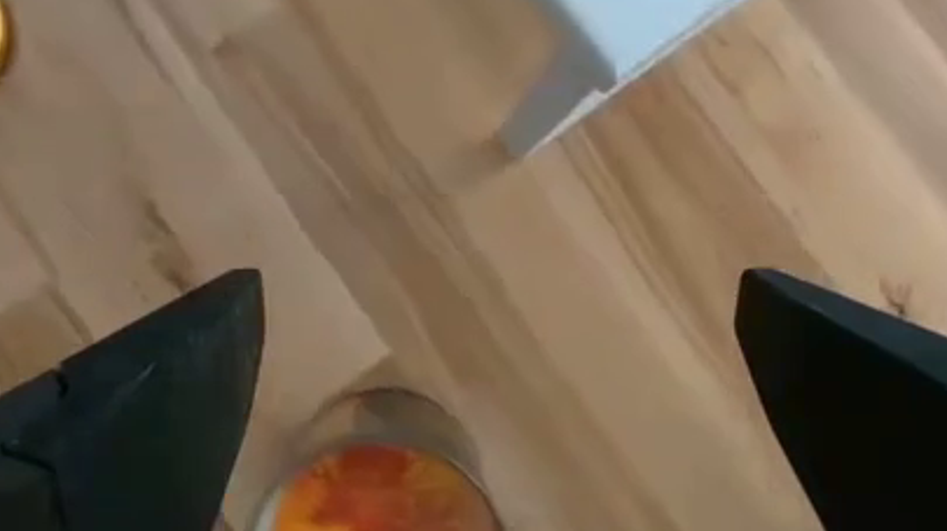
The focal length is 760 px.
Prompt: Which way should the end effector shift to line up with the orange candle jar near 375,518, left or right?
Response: left

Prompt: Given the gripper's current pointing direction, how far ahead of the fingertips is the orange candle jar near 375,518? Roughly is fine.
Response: approx. 3 inches

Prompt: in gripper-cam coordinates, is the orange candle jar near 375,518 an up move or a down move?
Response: down

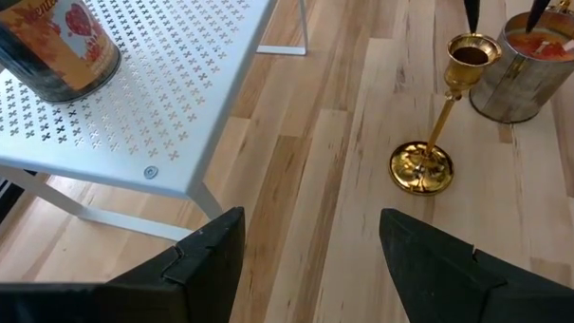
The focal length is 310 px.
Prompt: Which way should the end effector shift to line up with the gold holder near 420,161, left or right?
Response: right

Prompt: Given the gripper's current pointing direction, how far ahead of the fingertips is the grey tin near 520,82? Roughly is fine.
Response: approx. 9 inches

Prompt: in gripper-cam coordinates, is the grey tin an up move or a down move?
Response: up

